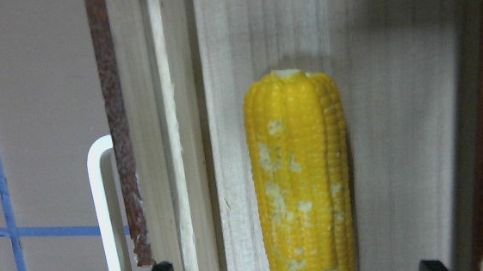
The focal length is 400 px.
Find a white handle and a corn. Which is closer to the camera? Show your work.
White handle: at (100, 167), depth ≈ 21.1 cm
Corn: at (295, 126), depth ≈ 18.8 cm
Depths: 18.8 < 21.1
Closer to the camera: corn
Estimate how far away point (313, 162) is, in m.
0.19
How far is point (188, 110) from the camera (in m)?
0.21
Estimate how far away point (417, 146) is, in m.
0.23
